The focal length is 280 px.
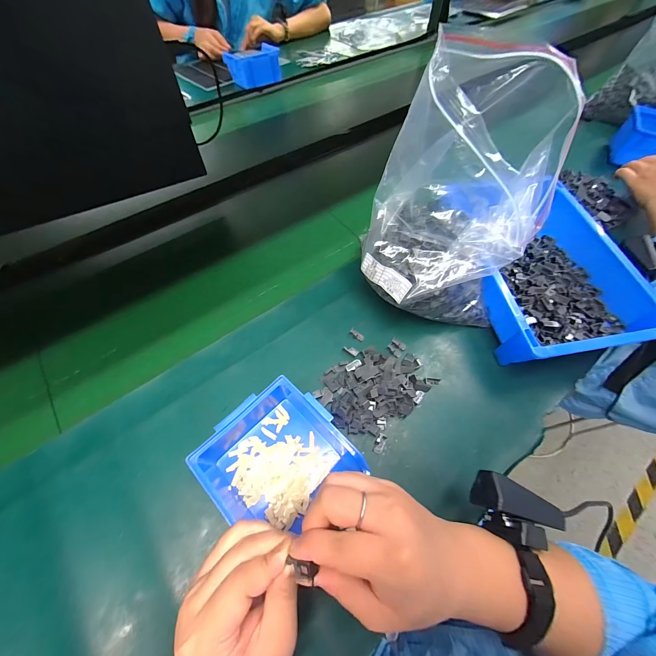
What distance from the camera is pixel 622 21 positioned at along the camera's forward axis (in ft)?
3.61

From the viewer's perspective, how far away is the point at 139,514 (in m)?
0.30

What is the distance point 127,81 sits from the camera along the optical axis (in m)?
0.42

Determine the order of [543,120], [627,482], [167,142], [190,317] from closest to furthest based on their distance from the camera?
[543,120], [190,317], [167,142], [627,482]

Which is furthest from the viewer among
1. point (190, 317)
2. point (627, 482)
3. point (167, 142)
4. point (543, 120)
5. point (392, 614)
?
point (627, 482)

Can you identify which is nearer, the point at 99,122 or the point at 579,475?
the point at 99,122

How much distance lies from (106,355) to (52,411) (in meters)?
0.09

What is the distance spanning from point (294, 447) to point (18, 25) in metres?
0.61

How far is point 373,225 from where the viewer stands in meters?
0.38

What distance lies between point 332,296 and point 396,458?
237 millimetres

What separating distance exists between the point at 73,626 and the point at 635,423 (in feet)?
3.07

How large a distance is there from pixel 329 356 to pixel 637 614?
334 millimetres

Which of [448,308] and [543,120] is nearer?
[543,120]

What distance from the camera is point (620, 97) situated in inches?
26.61

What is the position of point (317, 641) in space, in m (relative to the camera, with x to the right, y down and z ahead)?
(-0.009, 0.284, 0.255)

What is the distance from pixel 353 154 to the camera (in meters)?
0.61

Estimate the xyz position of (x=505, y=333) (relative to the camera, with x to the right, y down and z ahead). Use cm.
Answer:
(23.4, 0.7, 37.1)

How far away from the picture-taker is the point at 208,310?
427mm

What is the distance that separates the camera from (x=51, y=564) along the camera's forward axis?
11.06 inches

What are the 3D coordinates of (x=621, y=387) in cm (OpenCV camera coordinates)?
(57.0, 11.5, 54.6)

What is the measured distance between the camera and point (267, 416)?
13.48 inches

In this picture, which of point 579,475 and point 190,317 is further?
point 579,475

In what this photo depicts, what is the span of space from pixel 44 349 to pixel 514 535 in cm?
58.4
